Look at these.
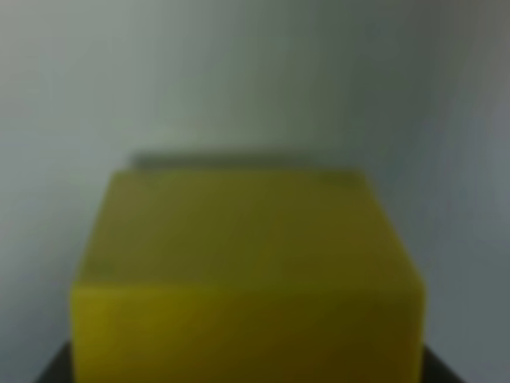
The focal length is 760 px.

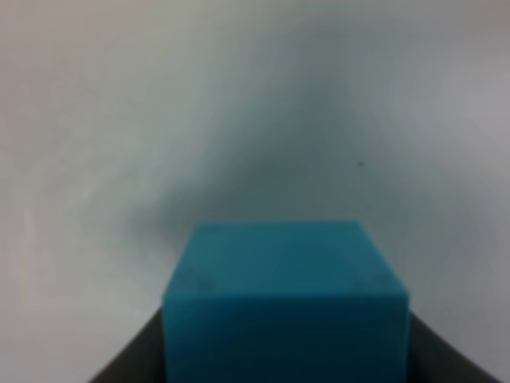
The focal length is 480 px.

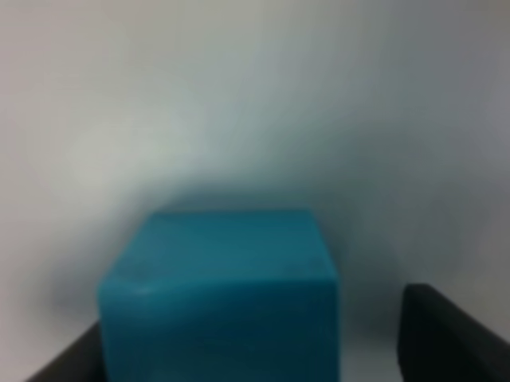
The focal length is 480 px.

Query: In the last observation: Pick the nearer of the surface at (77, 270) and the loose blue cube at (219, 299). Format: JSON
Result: {"value": "loose blue cube at (219, 299)"}
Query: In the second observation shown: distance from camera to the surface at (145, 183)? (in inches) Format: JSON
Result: {"value_in": 7.1}
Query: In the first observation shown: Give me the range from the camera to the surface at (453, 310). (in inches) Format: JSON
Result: {"value_in": 5.5}
